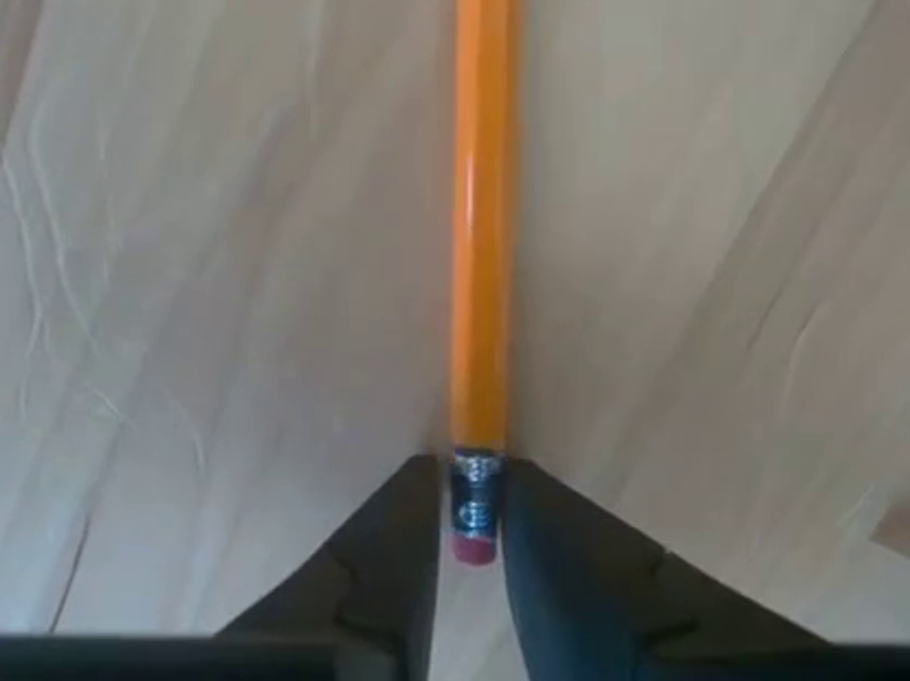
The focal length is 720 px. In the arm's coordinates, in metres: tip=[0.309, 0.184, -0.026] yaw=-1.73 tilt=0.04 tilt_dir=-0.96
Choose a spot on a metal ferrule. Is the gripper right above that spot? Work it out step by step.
Metal ferrule: pixel (473, 477)
Spot straight below the gripper: (469, 518)
Offset right in the image ≈ -0.001 m
Offset up in the image ≈ 0.013 m
Image right, in the arm's axes = (cos(yaw), sin(yaw)) = (cos(-1.73), sin(-1.73)) = (-0.159, -0.987)
Image up, in the arm's axes = (-sin(yaw), cos(yaw)) = (0.987, -0.159)
Move = offset right · image right + offset up · image up = -0.001 · (-0.159, -0.987) + 0.013 · (0.987, -0.159) = (0.013, -0.001) m
Target = tip + move = (0.309, 0.184) + (0.013, -0.001) = (0.322, 0.183) m
Length of the move = √(0.013² + (-0.001)²) = 0.013 m
Lined up (within 0.02 m)? 0.013 < 0.02, so yes
